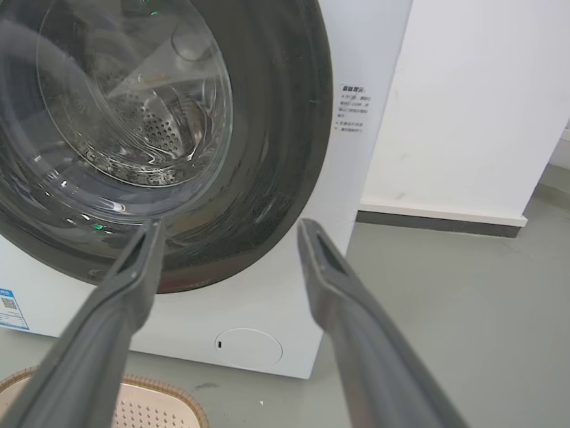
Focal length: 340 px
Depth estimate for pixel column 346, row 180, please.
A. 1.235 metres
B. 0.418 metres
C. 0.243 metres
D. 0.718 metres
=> B
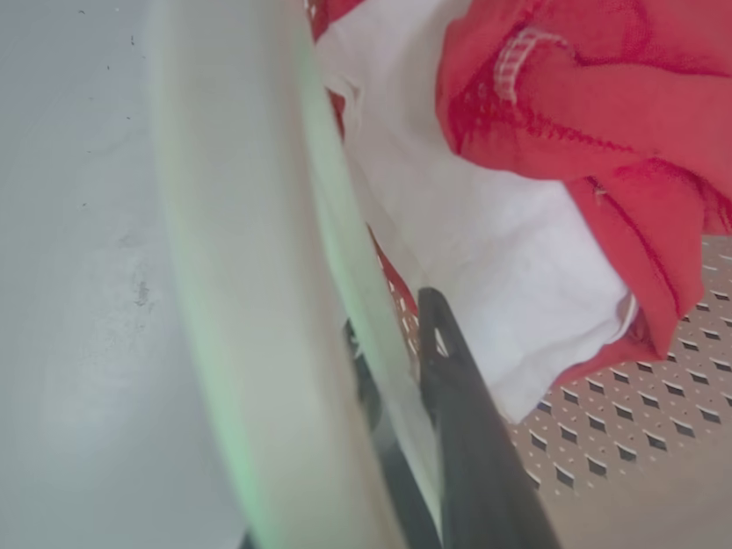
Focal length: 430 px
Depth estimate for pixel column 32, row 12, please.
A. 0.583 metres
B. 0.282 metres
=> B
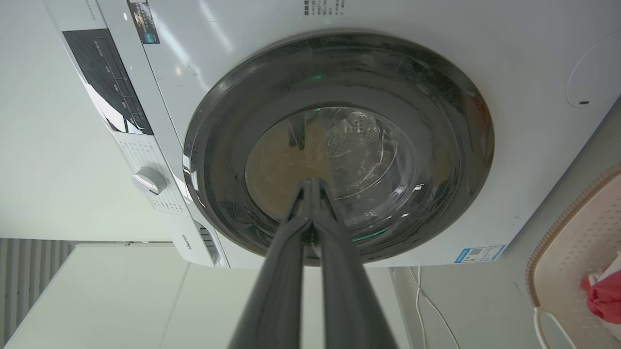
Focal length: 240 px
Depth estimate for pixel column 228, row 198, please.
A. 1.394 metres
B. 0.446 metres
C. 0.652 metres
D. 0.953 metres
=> B
